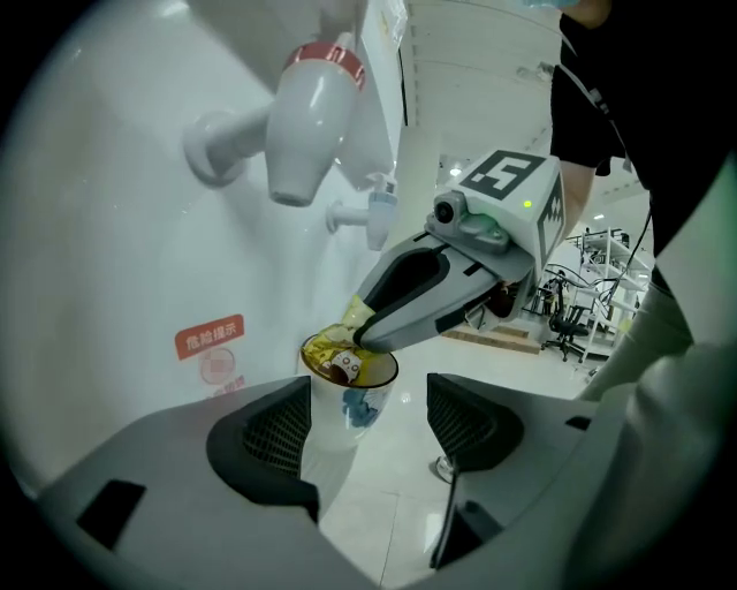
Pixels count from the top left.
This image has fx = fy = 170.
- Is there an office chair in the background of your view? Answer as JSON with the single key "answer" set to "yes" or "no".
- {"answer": "yes"}
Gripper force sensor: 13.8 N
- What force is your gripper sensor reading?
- 13.8 N
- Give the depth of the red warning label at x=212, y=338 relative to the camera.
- The camera is 5.9 cm from the red warning label at x=212, y=338.
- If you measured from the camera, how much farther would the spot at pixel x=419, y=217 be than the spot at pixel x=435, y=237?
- Something like 112.8 cm.
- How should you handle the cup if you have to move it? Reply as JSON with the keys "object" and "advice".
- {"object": "cup", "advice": "Grip it gently around the sides, keep it upright and move it slowly so nothing spills."}
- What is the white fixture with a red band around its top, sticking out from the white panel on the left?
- A water dispenser tap
